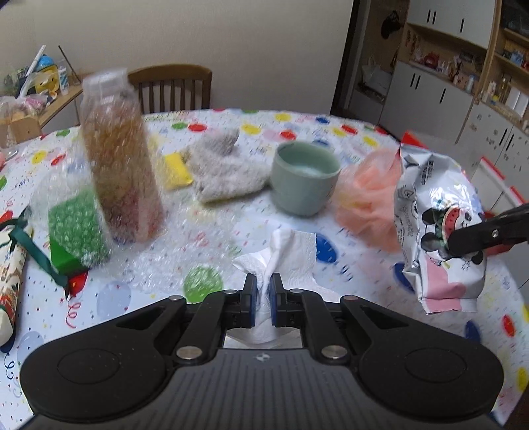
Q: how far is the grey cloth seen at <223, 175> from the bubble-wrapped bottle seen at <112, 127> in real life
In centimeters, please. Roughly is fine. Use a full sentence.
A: The distance from the bubble-wrapped bottle seen at <112, 127> to the grey cloth seen at <223, 175> is 17 centimeters.
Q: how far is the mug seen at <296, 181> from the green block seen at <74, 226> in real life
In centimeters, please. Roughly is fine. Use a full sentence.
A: The distance from the green block seen at <74, 226> to the mug seen at <296, 181> is 24 centimeters.
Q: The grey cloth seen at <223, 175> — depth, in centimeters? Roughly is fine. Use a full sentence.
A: Measured from the camera, the grey cloth seen at <223, 175> is 32 centimeters away.
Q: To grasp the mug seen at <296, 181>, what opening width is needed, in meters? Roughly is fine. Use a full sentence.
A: The mug seen at <296, 181> is approximately 0.08 meters in width.
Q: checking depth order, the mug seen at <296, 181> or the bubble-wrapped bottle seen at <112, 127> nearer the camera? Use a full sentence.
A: Comparing how far the mug seen at <296, 181> and the bubble-wrapped bottle seen at <112, 127> are from the camera, the nearer is the bubble-wrapped bottle.
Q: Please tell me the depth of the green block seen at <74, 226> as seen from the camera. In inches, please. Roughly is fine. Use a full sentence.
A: Measured from the camera, the green block seen at <74, 226> is 7 inches away.
